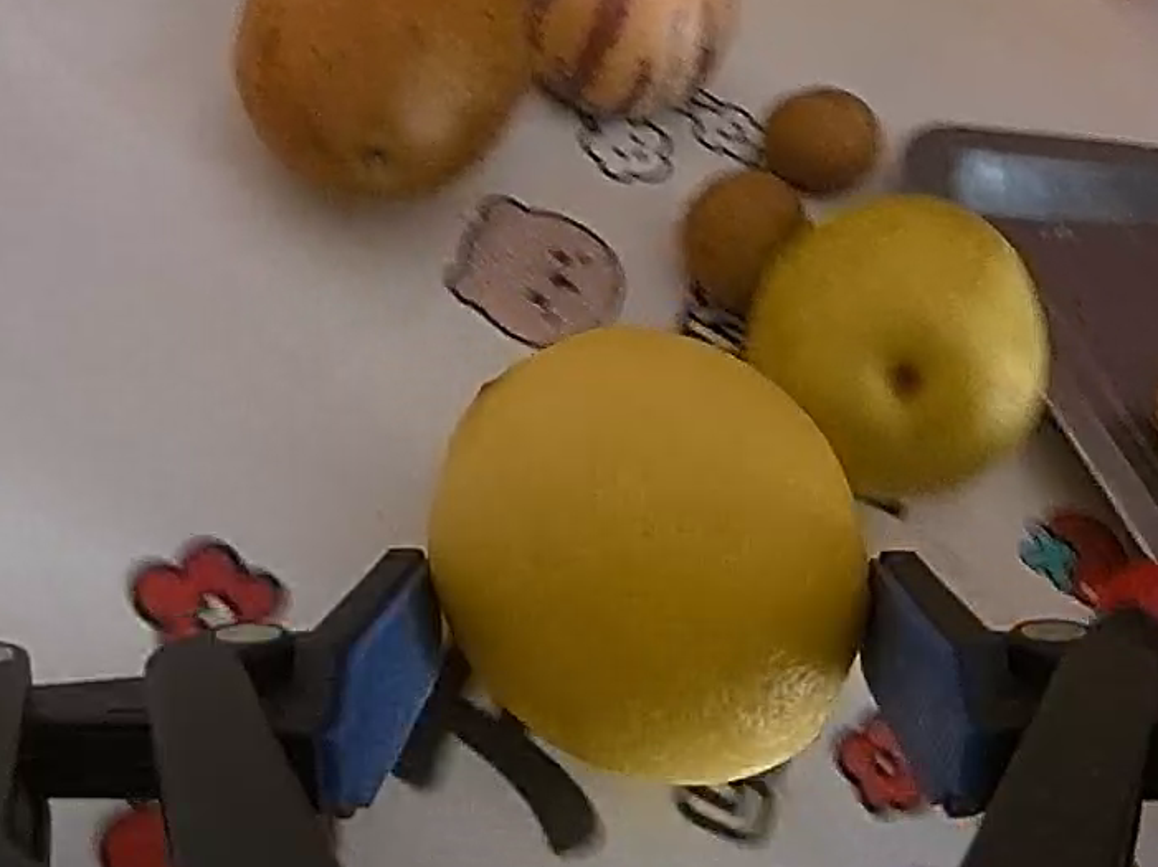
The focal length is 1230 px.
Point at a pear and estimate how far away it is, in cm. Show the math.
Location: (897, 337)
Endpoints: (809, 219), (1006, 457)
Apparent size = sqrt((1006 - 809)**2 + (457 - 219)**2) = 309 px
Physical size ~ 5.2 cm
Distance = focal length * physical size / apparent size = 1230 * 5.2 / 309 = 20.7 cm
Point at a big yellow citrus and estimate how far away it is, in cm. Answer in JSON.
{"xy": [650, 552], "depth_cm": 12.3}
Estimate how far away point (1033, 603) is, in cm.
22.3
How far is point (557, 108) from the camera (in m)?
0.273
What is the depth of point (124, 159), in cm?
20.1
